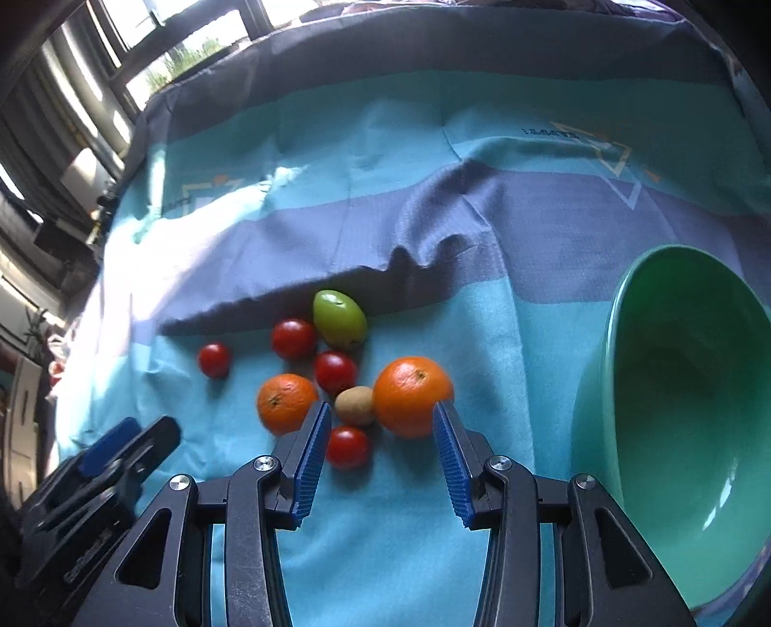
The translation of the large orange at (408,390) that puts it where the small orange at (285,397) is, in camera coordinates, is 7.1 cm left, 0.9 cm down and 1.9 cm forward.
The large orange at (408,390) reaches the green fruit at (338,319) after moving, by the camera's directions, 4.2 cm left, 3.8 cm up and 4.4 cm forward.
